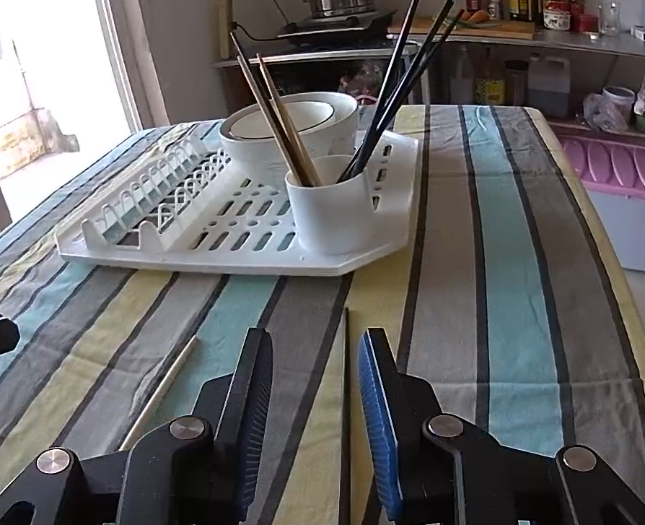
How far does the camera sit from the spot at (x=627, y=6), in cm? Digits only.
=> 109.3
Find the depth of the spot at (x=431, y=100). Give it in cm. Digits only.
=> 130.0
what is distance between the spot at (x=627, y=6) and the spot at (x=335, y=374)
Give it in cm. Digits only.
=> 164.9
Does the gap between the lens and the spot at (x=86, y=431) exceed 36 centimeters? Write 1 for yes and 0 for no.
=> 0
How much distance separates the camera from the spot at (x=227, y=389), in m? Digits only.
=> 0.098
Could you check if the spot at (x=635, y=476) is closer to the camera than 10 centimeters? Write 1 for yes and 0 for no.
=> 0
